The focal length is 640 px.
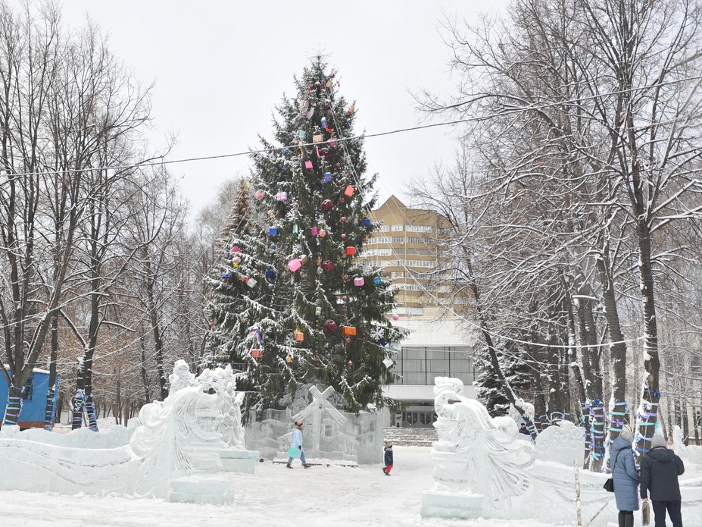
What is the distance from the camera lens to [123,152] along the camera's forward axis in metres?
24.4

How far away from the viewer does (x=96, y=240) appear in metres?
22.8

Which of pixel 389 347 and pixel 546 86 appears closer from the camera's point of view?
pixel 546 86

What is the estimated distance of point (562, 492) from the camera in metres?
10.1

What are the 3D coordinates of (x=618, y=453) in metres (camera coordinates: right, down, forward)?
(3.61, 2.57, 9.02)

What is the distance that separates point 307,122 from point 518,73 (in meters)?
11.0

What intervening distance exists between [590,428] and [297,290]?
10.6 meters

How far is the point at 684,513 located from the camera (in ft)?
31.8

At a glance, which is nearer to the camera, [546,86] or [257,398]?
[546,86]

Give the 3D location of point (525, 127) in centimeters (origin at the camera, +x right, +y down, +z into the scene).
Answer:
(418, -328, 1591)

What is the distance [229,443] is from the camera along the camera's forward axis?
1733 cm

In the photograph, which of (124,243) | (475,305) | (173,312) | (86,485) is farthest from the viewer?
(173,312)

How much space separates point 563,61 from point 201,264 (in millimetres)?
25896

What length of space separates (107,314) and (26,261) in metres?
12.7

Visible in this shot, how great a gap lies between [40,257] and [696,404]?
122 feet

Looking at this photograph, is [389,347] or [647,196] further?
[389,347]

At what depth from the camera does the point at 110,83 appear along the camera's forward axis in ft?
72.2

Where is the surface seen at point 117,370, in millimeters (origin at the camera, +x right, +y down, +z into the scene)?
(-16136, 7369, 43101)

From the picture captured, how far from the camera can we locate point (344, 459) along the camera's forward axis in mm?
22389

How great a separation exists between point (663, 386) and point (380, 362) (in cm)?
2703

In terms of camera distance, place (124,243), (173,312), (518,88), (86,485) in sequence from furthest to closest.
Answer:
(173,312), (124,243), (518,88), (86,485)

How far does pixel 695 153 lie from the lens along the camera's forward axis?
11790mm

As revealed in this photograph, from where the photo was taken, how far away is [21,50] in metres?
20.2
